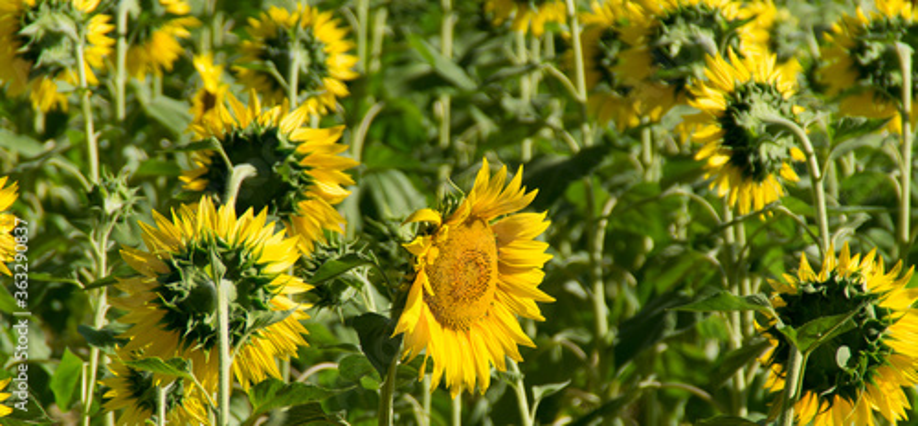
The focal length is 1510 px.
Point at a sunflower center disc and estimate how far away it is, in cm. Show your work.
Location: (463, 276)
Edges: (450, 327), (476, 221)
Size in the image = √((476 - 450)² + (327 - 221)²) = 109 px
Physical size ≈ 11.0 cm
Distance from the camera = focal length · physical size / size in the image = 1510 · 11.0 / 109 = 152.4 cm
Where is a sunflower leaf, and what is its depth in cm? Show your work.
Location: (729, 303)
Edges: (676, 307), (770, 303)
Size in the image = √((770 - 676)² + (307 - 303)²) = 94 px
Physical size ≈ 9.0 cm
Distance from the camera = focal length · physical size / size in the image = 1510 · 9.0 / 94 = 144.6 cm
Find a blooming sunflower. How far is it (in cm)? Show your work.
Location: (474, 283)
Edges: (447, 386), (505, 168)
Size in the image = √((505 - 447)² + (386 - 168)²) = 226 px
Physical size ≈ 22.9 cm
Distance from the camera = focal length · physical size / size in the image = 1510 · 22.9 / 226 = 153.0 cm
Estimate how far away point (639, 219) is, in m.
2.282
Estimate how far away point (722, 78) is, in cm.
183.3
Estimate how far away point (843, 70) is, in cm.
219.8
